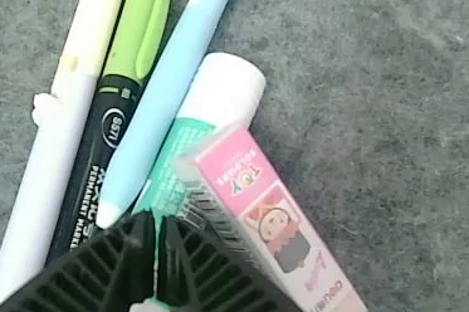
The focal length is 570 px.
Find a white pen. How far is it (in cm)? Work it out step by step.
Position in the image: (62, 111)
Endpoints: (35, 99), (86, 114)
Size in pixels = sqrt((86 - 35)^2 + (114 - 99)^2) = 53 px
True size: about 1.5 cm
Depth = focal length * true size / size in pixels = 570 * 1.5 / 53 = 16.1 cm
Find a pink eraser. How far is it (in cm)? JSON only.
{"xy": [231, 181], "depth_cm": 13.3}
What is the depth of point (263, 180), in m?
0.135
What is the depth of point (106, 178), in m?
0.153
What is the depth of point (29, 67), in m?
0.171
